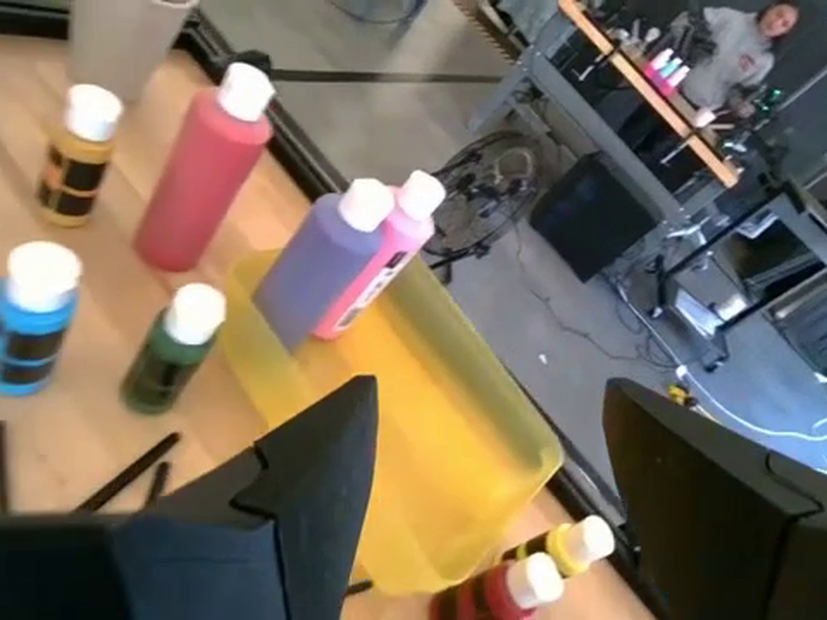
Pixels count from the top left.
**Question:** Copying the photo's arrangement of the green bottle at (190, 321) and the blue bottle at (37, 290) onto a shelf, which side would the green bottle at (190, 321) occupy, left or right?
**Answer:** Right.

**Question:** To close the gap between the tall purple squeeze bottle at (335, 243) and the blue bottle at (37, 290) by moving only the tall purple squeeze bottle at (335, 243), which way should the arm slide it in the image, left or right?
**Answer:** Left.

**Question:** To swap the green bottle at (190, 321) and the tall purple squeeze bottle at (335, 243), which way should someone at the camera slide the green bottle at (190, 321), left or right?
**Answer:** Right.

